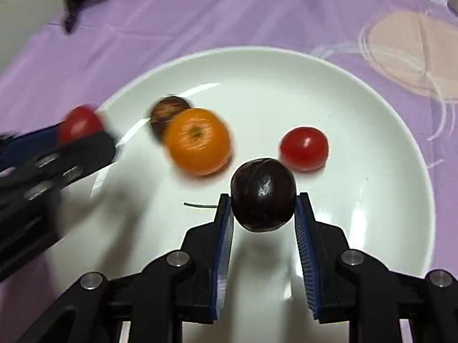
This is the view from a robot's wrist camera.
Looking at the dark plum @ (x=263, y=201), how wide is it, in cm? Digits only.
2.6
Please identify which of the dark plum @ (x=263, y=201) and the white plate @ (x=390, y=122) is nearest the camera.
dark plum
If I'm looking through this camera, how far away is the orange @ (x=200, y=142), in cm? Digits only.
18.3
